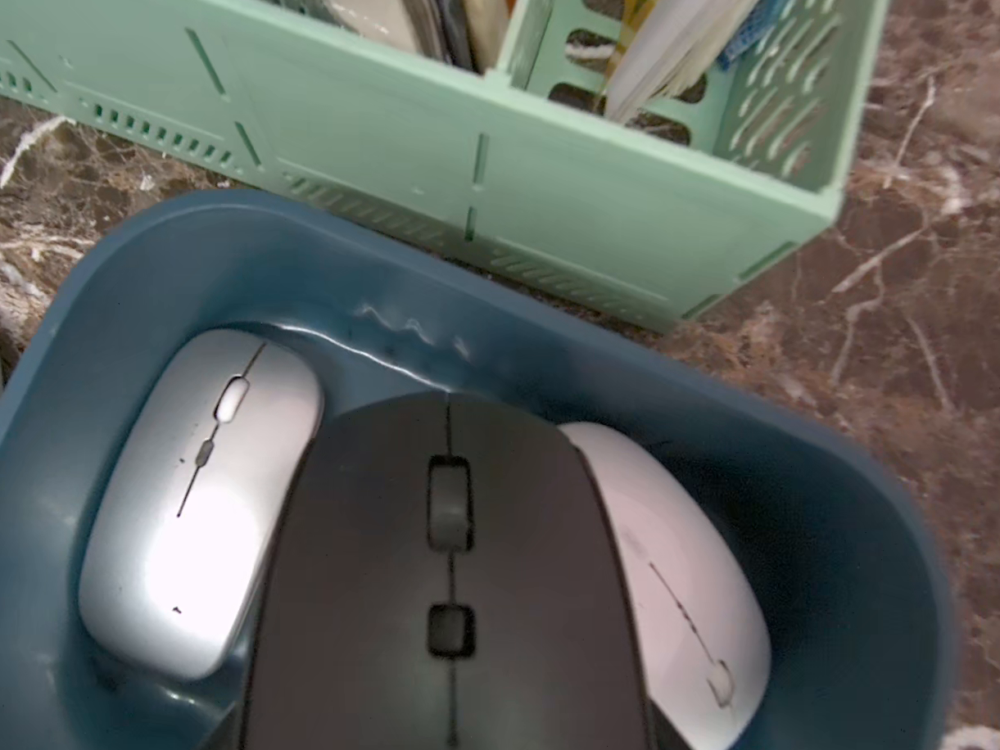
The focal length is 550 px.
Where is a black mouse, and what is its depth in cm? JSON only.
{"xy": [445, 747], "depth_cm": 6.9}
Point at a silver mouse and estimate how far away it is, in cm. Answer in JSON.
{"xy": [233, 413], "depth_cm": 18.0}
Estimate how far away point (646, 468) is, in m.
0.170
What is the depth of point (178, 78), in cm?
16.4
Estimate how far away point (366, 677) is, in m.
0.073
